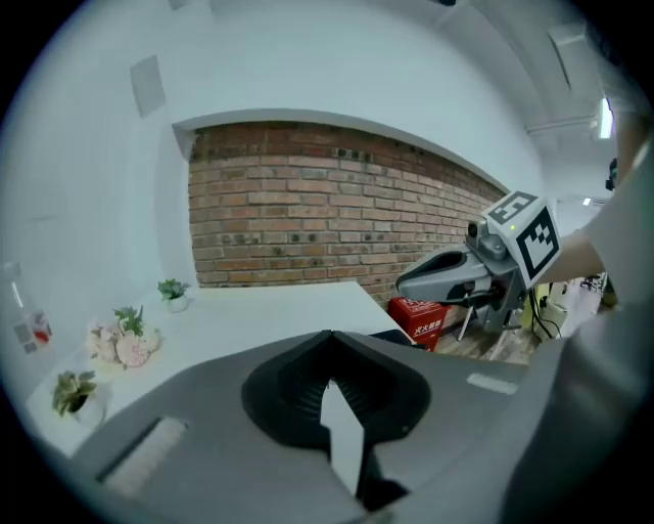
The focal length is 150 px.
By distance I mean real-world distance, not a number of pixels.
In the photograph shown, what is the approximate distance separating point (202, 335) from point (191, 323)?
62 millimetres

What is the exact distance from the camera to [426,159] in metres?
0.750

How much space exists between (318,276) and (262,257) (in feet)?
0.928

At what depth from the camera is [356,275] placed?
810 mm

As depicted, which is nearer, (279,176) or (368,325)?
(368,325)

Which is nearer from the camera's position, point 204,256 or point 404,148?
point 204,256

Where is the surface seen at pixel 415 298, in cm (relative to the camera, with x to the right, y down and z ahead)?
(9.9, 4.5, 16.4)

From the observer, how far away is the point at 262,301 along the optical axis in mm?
420

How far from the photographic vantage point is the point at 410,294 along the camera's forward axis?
16.6cm

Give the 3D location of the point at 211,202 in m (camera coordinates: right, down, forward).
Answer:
(-0.526, -0.255, 0.558)

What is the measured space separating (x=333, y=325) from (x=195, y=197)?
2.535ft

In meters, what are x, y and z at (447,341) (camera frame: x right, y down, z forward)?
(1.108, 0.774, 1.167)

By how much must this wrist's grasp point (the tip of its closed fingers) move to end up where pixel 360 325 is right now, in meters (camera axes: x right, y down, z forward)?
(0.060, 0.097, 0.225)

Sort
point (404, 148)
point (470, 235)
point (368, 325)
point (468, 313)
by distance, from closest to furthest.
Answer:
point (470, 235) → point (368, 325) → point (404, 148) → point (468, 313)

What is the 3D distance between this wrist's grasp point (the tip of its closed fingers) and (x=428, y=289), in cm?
11.2

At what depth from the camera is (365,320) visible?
1.155ft

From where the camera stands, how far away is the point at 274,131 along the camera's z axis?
545 millimetres

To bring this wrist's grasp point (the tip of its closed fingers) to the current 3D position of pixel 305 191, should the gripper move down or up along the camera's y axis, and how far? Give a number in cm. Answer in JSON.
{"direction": "up", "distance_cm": 35.7}

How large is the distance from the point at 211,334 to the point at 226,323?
4.5 centimetres

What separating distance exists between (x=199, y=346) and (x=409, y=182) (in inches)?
41.91

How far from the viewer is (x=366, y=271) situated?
81.9 centimetres

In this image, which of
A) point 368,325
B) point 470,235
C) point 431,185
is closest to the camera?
point 470,235

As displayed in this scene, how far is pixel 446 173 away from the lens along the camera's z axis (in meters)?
0.808

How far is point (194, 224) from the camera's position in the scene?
22.00 inches

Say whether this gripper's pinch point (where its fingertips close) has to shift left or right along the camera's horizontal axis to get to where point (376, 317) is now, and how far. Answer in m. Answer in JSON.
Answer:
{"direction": "right", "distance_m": 0.107}

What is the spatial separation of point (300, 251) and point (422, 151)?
0.915m
